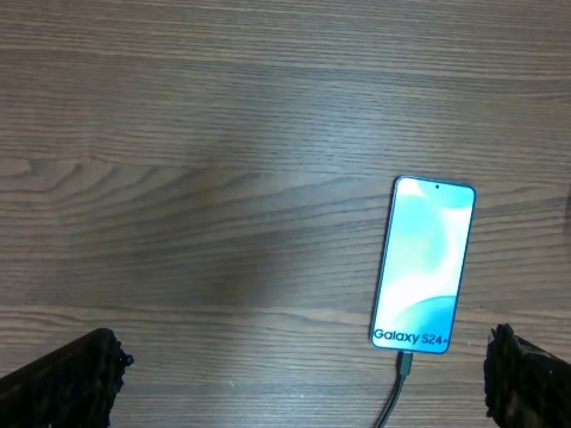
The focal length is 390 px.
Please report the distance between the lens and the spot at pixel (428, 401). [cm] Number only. 36.2
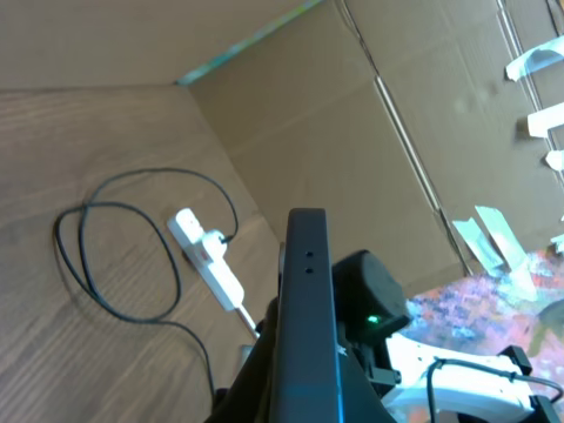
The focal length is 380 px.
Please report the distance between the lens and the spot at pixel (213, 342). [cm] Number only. 66.2
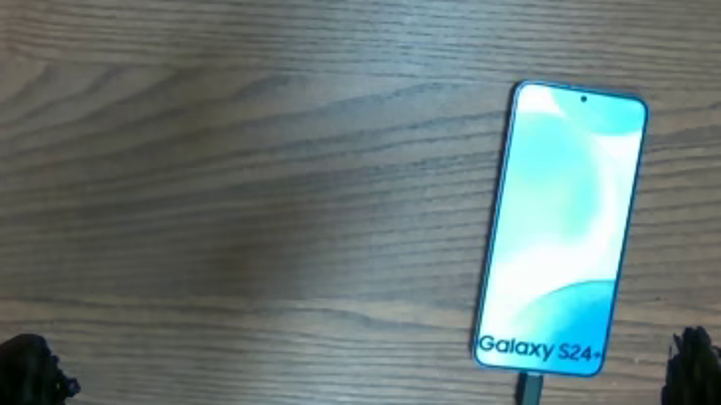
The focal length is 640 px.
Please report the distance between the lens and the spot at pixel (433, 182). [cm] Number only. 34.7
